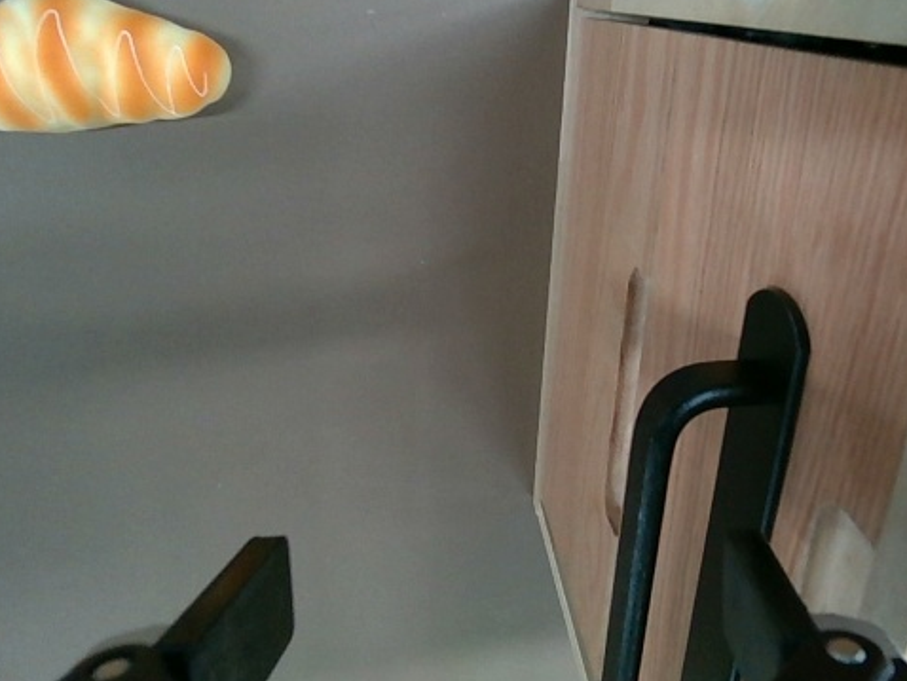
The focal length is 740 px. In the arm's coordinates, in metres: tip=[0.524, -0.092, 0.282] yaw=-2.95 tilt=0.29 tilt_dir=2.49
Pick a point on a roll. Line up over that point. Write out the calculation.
Roll: pixel (80, 63)
Going straight down, the gripper lands at: (434, 187)
Gap right in the image ≈ -0.154 m
Gap up in the image ≈ 0.078 m
Image right, in the arm's axes = (cos(yaw), sin(yaw)) = (cos(-2.95), sin(-2.95)) = (-0.982, -0.190)
Image up, in the arm's axes = (-sin(yaw), cos(yaw)) = (0.190, -0.982)
Move = gap right × image right + gap up × image up = -0.154 × (-0.982, -0.190) + 0.078 × (0.190, -0.982) = (0.166, -0.047) m
Goal = tip + move = (0.524, -0.092) + (0.166, -0.047) = (0.690, -0.139) m
Length of the move = √(0.166² + (-0.047)²) = 0.173 m
Lined up before the move (within 0.02 m)? 0.173 ≥ 0.02, so no
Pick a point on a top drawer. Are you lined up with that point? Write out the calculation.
Top drawer: pixel (780, 224)
Going straight down, the gripper lands at: (434, 187)
Gap right in the image ≈ 0.077 m
Gap up in the image ≈ 0.050 m (measured parallel to the ground, though from here the point appears below the landing spot)
Image right, in the arm's axes = (cos(yaw), sin(yaw)) = (cos(-2.95), sin(-2.95)) = (-0.982, -0.190)
Image up, in the arm's axes = (-sin(yaw), cos(yaw)) = (0.190, -0.982)
Move = gap right × image right + gap up × image up = 0.077 × (-0.982, -0.190) + 0.050 × (0.190, -0.982) = (-0.066, -0.064) m
Goal = tip + move = (0.524, -0.092) + (-0.066, -0.064) = (0.458, -0.156) m
Length of the move = √((-0.066)² + (-0.064)²) = 0.092 m
Lined up (within 0.02 m)? 0.092 ≥ 0.02, so no
